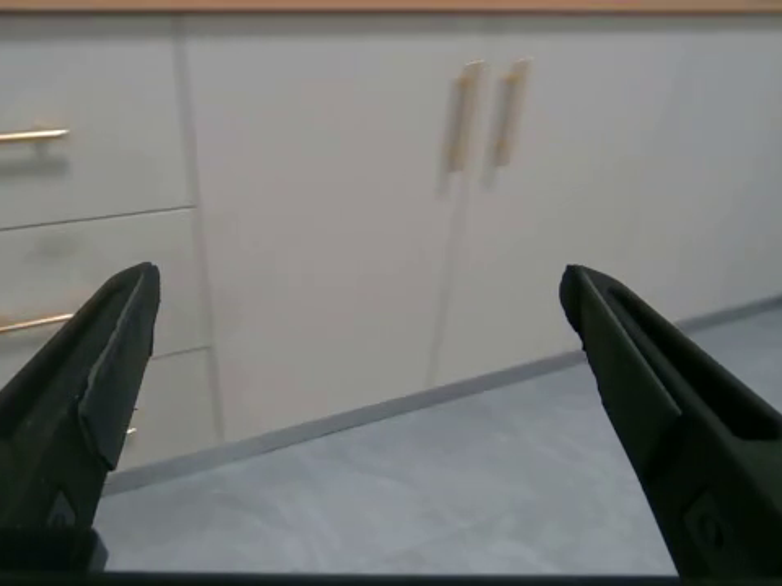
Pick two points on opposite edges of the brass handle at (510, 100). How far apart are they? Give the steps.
Actual size ~ 14.7 cm
Opposite edges: (497, 165), (518, 61)
Apparent size = sqrt((518 - 497)**2 + (165 - 61)**2) = 106 px
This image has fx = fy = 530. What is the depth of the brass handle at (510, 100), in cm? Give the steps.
Distance from the camera = focal length * actual size / apparent size = 530 * 14.7 / 106 = 73.5 cm
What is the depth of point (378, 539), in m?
0.877
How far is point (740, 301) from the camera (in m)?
1.316
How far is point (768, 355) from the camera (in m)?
1.287
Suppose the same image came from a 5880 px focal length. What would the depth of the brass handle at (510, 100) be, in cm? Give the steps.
Distance from the camera = focal length * actual size / apparent size = 5880 * 14.7 / 106 = 815.4 cm
